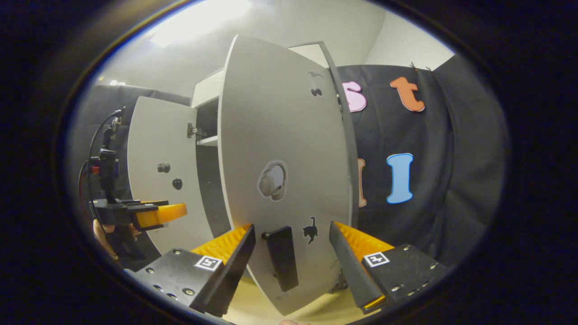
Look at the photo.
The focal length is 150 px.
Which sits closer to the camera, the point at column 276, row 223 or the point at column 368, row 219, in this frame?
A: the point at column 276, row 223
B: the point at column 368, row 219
A: the point at column 276, row 223
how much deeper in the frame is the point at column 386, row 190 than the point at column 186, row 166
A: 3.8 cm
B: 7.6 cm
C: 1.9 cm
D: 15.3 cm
D: 15.3 cm
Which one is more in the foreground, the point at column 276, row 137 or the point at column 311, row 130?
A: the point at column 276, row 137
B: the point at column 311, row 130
A: the point at column 276, row 137
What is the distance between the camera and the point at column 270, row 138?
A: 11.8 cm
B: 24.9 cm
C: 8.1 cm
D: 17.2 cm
D: 17.2 cm
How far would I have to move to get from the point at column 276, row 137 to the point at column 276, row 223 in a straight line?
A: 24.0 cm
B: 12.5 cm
B: 12.5 cm
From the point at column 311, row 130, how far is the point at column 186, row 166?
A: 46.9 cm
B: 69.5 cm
A: 46.9 cm
